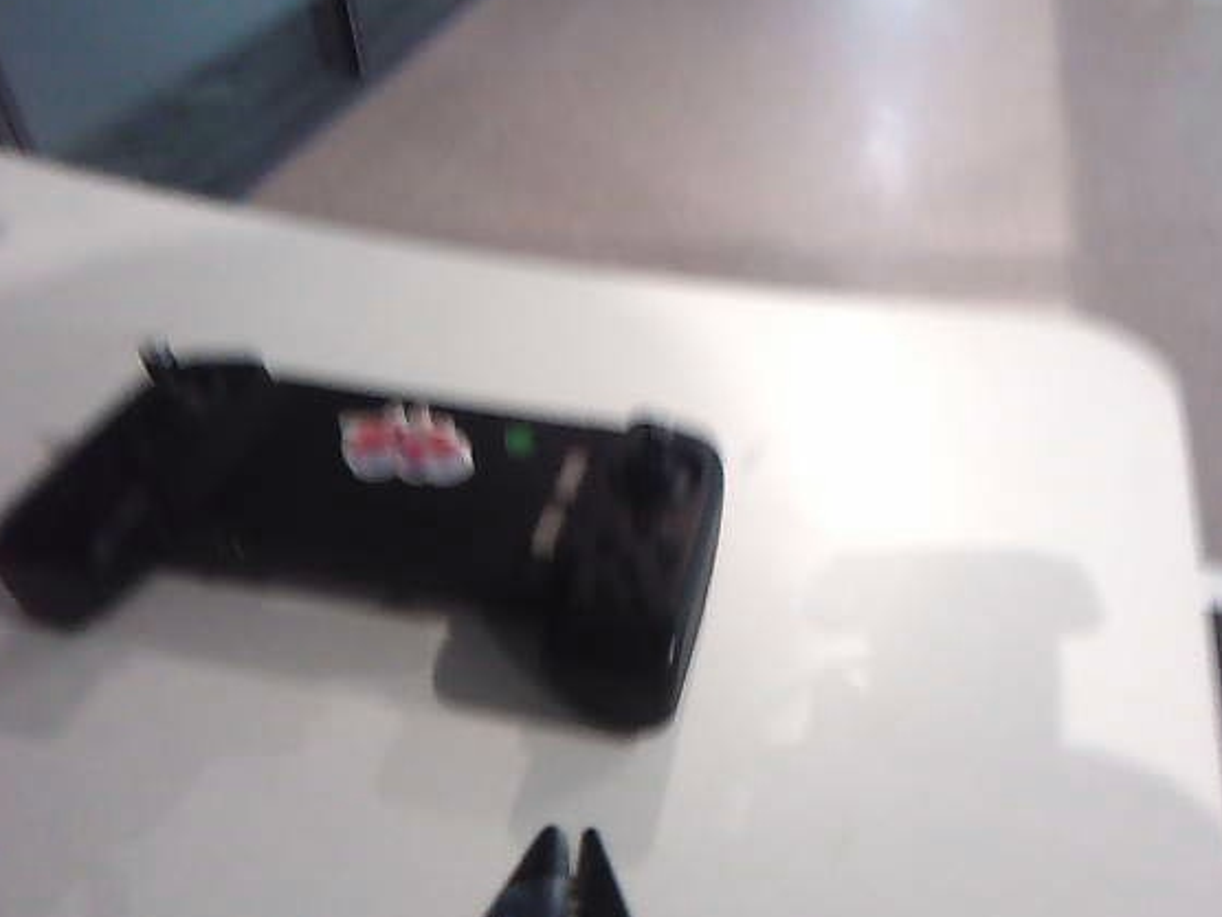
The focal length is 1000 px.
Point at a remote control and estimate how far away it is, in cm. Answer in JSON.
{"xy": [385, 506], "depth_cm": 32.5}
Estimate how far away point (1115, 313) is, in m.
1.67
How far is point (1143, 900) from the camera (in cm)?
26.0
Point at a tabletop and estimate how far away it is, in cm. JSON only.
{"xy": [932, 808], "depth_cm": 27.8}
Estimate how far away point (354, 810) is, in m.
0.28
